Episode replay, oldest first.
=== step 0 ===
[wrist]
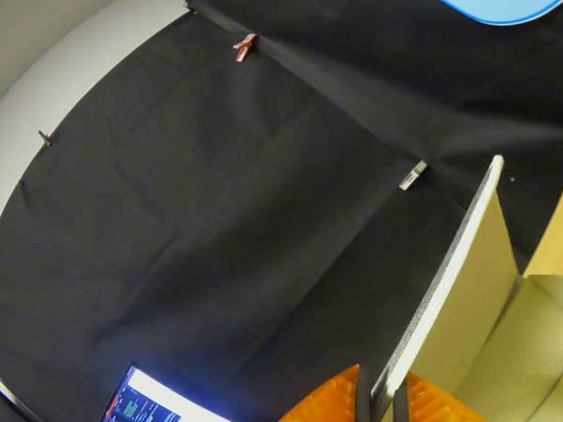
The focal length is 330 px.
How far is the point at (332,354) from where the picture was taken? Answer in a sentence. The depth is 31.5 in.
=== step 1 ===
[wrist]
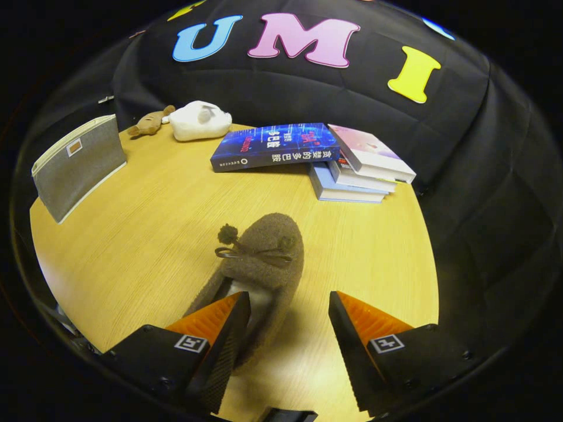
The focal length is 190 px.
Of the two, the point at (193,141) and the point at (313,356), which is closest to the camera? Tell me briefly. The point at (313,356), by the look of it.
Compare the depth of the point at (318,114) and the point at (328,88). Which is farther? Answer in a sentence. The point at (318,114) is the farther one.
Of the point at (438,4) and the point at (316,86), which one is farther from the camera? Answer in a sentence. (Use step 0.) That would be the point at (316,86).
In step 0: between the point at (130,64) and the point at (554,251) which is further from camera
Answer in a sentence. I'd go with the point at (130,64).
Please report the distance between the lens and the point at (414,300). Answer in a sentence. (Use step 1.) It's about 8.7 in away.
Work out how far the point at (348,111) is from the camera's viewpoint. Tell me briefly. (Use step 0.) 36.7 in from the camera.
